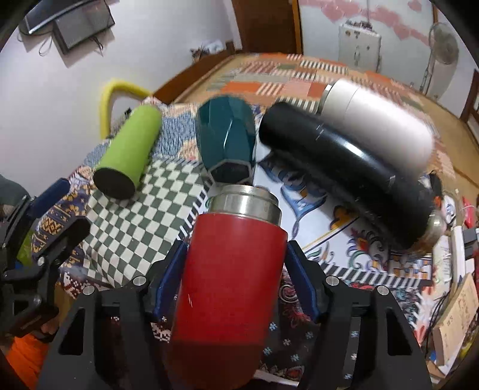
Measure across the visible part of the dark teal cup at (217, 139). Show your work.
Actual size ≈ 6.1 cm
Edge pixels: (196, 139), (255, 139)
Size in pixels = 255 − 196 = 59 px
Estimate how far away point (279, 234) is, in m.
0.10
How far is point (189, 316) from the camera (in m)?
0.08
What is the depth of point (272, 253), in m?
0.09
